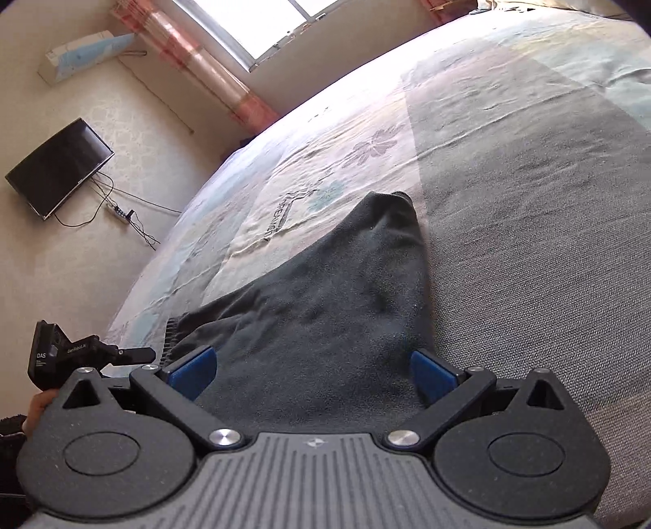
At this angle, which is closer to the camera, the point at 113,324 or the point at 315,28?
the point at 113,324

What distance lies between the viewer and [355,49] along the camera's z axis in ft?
6.039

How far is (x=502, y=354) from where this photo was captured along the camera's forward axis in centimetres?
13.5

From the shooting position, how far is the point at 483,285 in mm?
168

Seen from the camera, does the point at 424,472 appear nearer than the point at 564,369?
Yes

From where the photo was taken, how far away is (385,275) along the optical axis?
202mm

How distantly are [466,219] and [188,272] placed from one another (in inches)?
21.43

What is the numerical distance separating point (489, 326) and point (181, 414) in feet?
0.512

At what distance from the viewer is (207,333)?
30.5 centimetres

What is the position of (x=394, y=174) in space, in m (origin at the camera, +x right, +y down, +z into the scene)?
(0.089, -0.120, 0.322)

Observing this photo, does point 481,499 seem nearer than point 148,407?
Yes

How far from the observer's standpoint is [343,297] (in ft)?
0.716

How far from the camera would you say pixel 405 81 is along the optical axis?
535mm

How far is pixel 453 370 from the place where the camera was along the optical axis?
97mm

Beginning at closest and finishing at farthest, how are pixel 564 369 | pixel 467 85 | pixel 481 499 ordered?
1. pixel 481 499
2. pixel 564 369
3. pixel 467 85

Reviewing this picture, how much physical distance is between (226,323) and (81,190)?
1910mm

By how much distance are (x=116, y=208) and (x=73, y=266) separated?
489mm

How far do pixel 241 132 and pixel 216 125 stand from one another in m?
0.245

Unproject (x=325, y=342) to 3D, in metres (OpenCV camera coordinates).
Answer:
(0.007, 0.042, 0.204)

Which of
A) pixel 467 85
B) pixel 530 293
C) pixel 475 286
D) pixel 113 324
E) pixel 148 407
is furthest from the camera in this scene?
pixel 113 324

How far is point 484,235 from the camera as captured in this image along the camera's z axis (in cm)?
18.8

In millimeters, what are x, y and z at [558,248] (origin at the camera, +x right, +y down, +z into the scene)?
(148, -20, 141)

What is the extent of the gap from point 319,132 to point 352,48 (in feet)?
6.272
